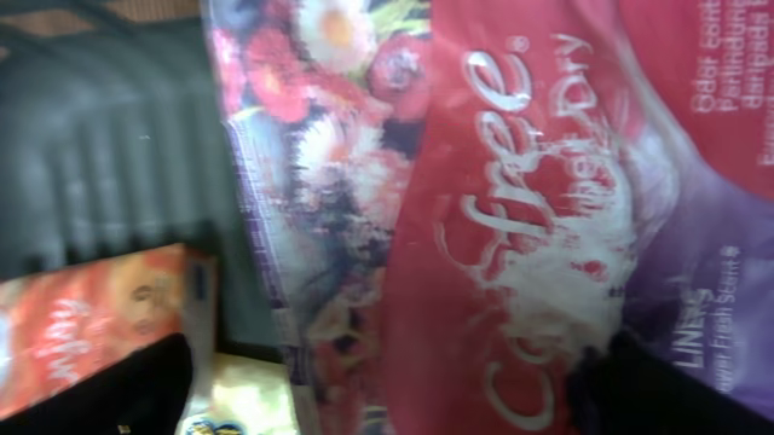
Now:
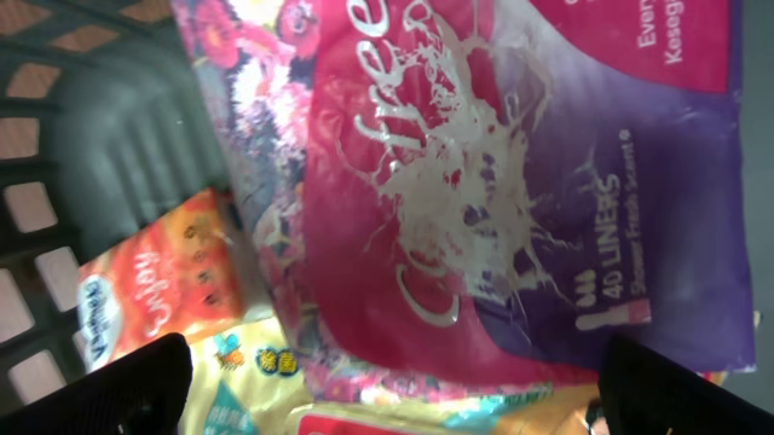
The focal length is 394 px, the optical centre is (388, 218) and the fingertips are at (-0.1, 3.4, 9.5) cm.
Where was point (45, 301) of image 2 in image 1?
out of view
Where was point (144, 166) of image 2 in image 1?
[88, 178]
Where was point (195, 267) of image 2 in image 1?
[133, 339]
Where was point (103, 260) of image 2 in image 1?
[9, 289]
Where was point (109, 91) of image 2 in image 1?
[64, 86]
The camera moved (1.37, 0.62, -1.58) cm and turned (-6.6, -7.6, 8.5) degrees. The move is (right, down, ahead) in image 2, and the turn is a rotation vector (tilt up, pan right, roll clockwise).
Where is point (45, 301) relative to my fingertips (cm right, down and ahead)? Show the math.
In image 1: out of view, so can't triangulate
Depth by eye: about 16.0 cm
Right of the camera: about -14.1 cm
Down from the camera: about 3.4 cm
From the fingertips = (right, down, depth) - fingertips = (-14.1, 3.4, 16.0) - (-0.1, 3.4, 9.5) = (-14.0, 0.0, 6.5) cm
Between the fingers? no
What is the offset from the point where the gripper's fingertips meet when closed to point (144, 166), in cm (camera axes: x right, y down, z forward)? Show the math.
In image 1: (88, 178)
Lens distortion: small, but there's too little parallax to triangulate reliably
Depth by eye: about 17.3 cm
Right of the camera = (x - centre x) * depth / focal length = (144 - 388) * 17.3 / 394 = -10.7 cm
Down from the camera = (y - centre y) * depth / focal length = (166 - 218) * 17.3 / 394 = -2.3 cm
From the fingertips = (right, down, depth) - fingertips = (-10.7, -2.3, 17.3) - (-0.1, 3.4, 9.5) = (-10.6, -5.7, 7.8) cm
Between the fingers? no
